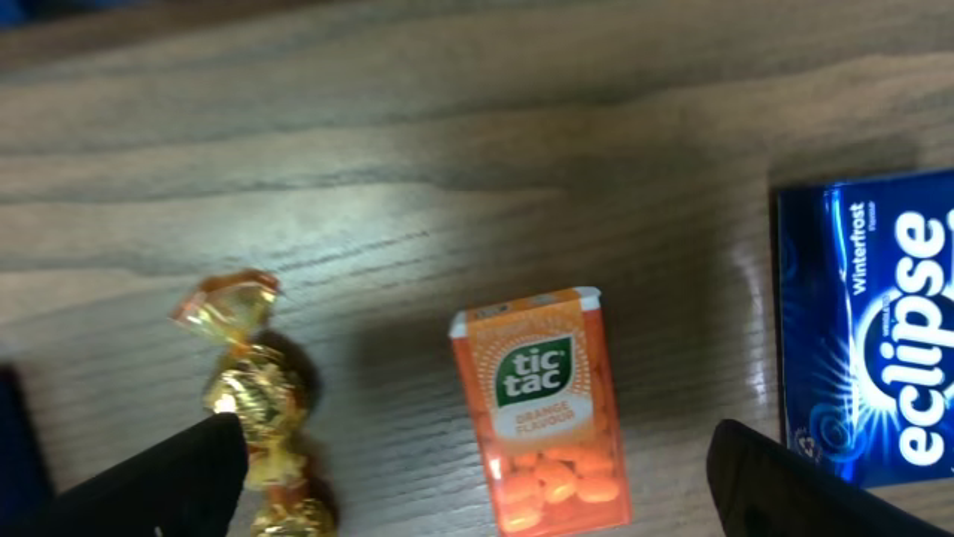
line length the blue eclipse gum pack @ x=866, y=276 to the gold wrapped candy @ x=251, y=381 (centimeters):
15.2
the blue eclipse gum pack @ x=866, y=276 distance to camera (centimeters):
11.2
